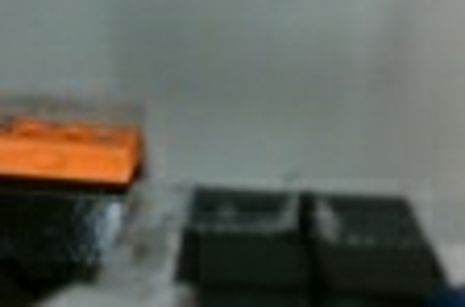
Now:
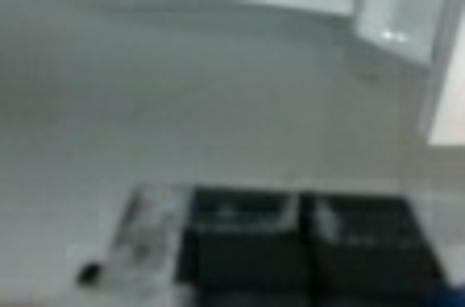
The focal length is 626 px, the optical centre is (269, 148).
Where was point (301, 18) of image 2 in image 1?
out of view
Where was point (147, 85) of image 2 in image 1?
out of view
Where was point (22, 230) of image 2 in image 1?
[23, 32]
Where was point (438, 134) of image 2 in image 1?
out of view
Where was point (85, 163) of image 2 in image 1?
out of view
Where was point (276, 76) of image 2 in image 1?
out of view
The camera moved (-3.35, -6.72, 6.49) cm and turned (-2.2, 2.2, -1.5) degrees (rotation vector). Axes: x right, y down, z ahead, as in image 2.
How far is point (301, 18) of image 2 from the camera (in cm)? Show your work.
Same point in image 1: out of view, so can't triangulate
Depth by eye ≈ 11.9 cm
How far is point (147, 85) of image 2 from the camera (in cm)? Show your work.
Same point in image 1: out of view, so can't triangulate
Depth by eye ≈ 12.5 cm
